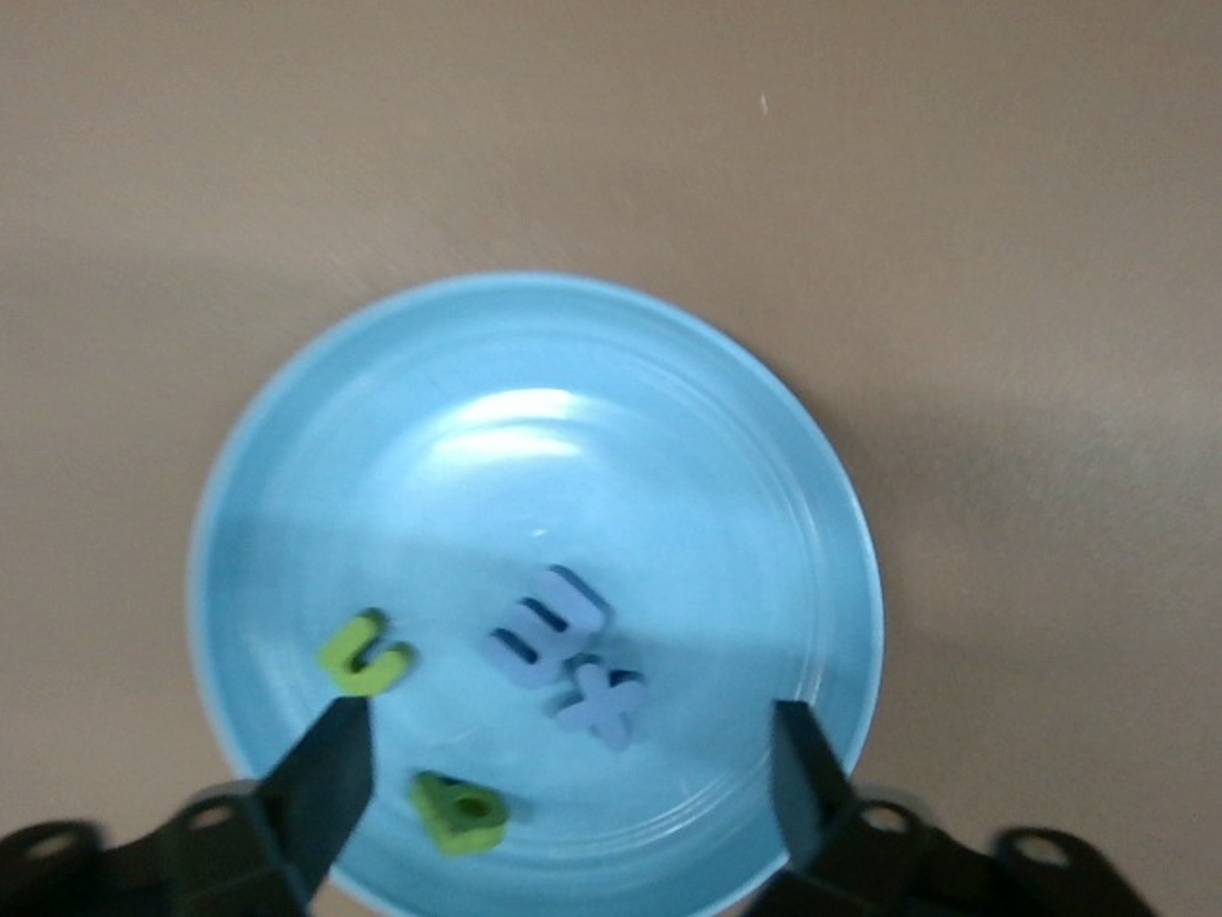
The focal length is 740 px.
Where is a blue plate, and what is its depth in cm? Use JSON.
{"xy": [493, 428], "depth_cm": 22.5}
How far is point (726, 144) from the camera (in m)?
0.22
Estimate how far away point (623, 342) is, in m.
0.21
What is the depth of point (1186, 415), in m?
0.21
